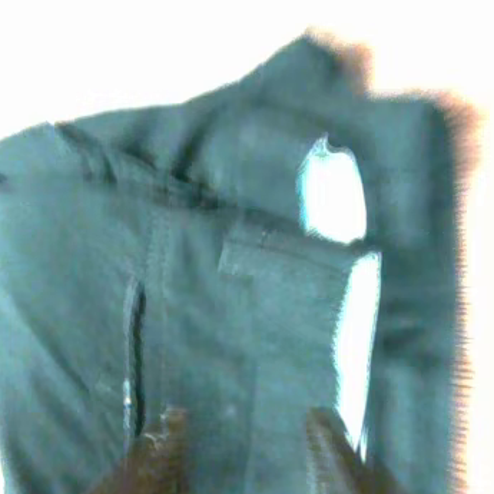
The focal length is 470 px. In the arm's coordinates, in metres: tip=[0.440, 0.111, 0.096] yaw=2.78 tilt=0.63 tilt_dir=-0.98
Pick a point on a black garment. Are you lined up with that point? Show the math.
Black garment: at (148, 272)
Going straight down, the gripper lands at: (385, 331)
Error right in the image ≈ -0.110 m
Error up in the image ≈ 0.017 m
Image right, in the arm's axes = (cos(yaw), sin(yaw)) = (cos(2.78), sin(2.78)) = (-0.935, 0.354)
Image up, in the arm's axes = (-sin(yaw), cos(yaw)) = (-0.354, -0.935)
Move = error right × image right + error up × image up = -0.110 × (-0.935, 0.354) + 0.017 × (-0.354, -0.935) = (0.097, -0.055) m
New position = tip + move = (0.440, 0.111) + (0.097, -0.055) = (0.537, 0.056) m
Length of the move = √(0.097² + (-0.055)²) = 0.112 m
Lined up (within 0.02 m)? 0.112 ≥ 0.02, so no
